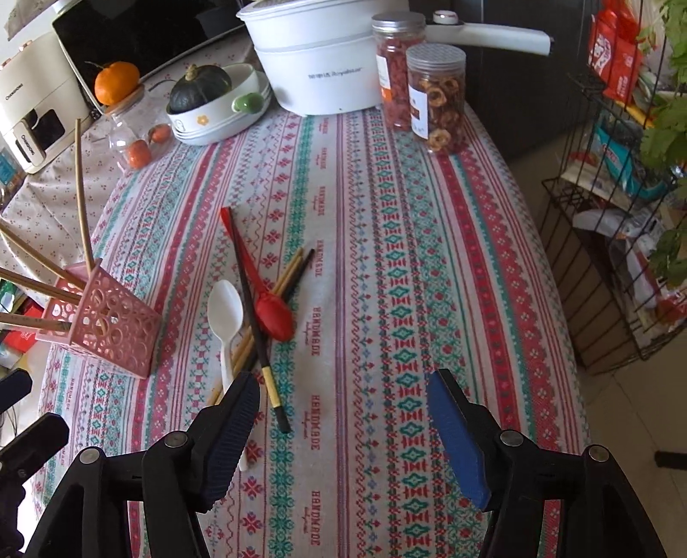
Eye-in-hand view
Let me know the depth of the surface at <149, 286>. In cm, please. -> Approximately 31.3 centimeters.
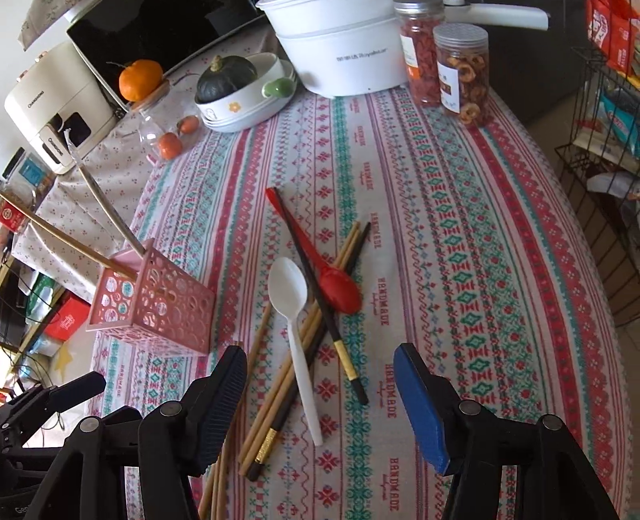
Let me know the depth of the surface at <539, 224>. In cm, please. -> Approximately 21.3 centimeters.
